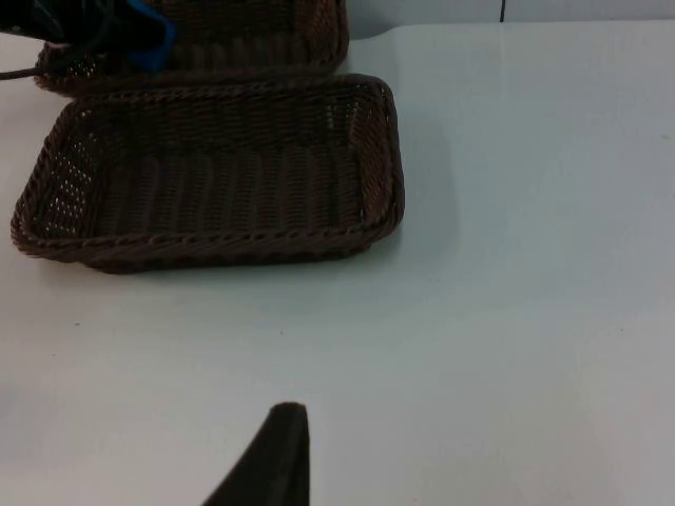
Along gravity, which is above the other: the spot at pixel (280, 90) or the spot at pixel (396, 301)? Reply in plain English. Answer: It's the spot at pixel (280, 90).
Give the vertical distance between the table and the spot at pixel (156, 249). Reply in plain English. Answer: It's 0.056 meters up.
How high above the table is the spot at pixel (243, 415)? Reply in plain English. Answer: Its height is 0.000 meters.
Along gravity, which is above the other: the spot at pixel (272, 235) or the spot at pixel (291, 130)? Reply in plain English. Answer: The spot at pixel (272, 235) is higher.
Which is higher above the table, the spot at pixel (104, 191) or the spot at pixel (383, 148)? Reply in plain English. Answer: The spot at pixel (383, 148) is higher.
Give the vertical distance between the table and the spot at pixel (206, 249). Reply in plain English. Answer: Its height is 0.053 meters.
